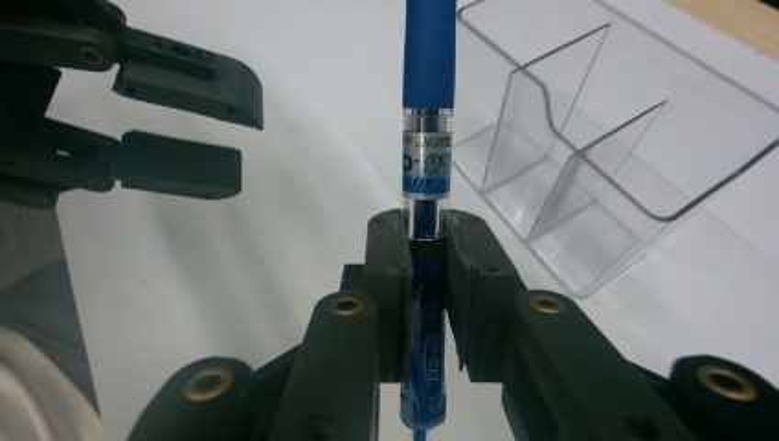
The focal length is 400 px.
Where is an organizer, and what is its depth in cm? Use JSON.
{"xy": [583, 171], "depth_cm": 16.0}
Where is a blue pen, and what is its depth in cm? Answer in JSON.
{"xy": [429, 59], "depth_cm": 8.8}
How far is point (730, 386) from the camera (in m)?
0.056
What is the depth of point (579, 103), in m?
0.220
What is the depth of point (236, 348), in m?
0.214
